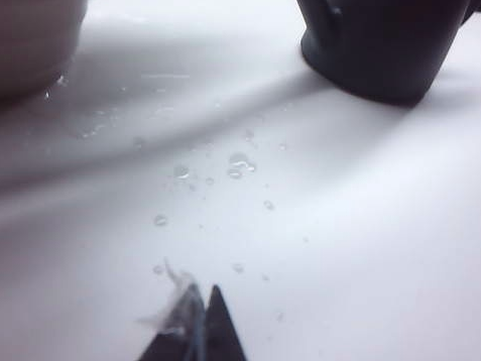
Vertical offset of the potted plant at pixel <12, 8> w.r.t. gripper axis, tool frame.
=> Offset is 1.0 cm up.
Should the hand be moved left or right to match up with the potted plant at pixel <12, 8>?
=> Left.
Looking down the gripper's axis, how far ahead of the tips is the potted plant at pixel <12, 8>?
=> Something like 18.7 cm.
